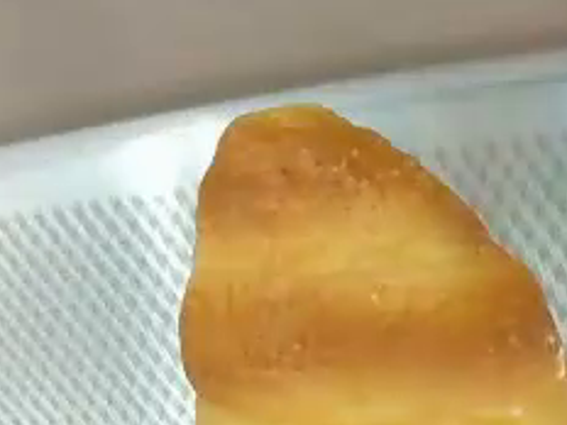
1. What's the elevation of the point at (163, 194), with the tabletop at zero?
0 mm.
